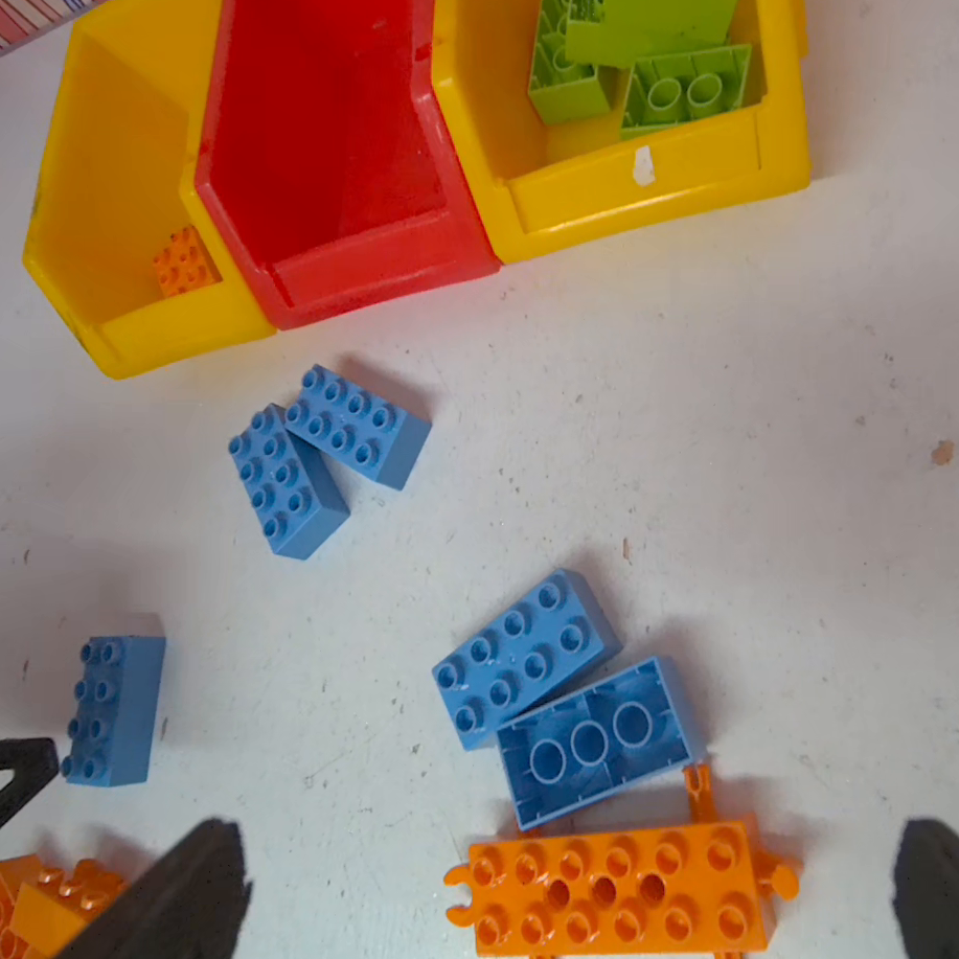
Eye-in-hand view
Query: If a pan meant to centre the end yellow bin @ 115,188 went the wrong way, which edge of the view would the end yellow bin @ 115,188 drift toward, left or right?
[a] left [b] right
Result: a
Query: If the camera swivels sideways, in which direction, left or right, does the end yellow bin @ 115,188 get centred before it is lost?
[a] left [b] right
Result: a
